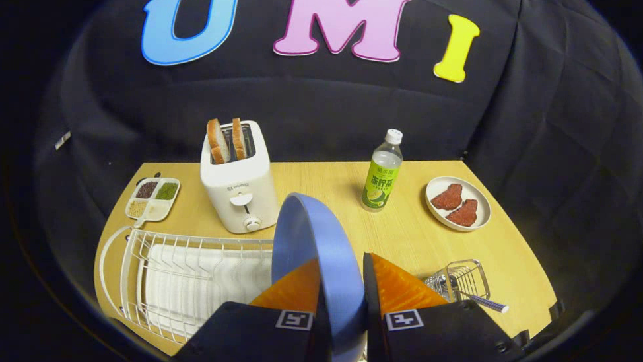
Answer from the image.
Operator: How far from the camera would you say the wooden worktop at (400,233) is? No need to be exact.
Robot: ~43 cm.
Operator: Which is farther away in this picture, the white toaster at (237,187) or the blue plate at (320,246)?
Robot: The white toaster.
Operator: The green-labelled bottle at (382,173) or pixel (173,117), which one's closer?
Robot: The green-labelled bottle at (382,173).
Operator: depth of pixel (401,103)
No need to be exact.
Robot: ~59 cm.
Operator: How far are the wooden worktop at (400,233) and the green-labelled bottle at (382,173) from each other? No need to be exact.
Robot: ~16 cm.
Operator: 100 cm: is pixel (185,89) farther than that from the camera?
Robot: No.
